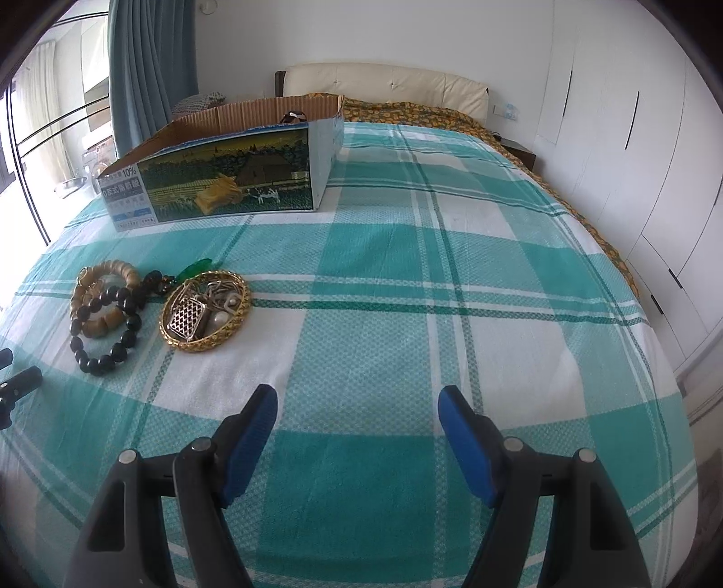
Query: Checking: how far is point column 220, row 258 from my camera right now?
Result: Depth: 199 mm.
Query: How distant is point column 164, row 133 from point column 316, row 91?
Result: About 1958 mm apart.
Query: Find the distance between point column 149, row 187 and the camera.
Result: It's 206 mm away.
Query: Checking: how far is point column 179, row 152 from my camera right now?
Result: Roughly 183 mm.
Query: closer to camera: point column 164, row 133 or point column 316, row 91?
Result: It looks like point column 164, row 133 is nearer.
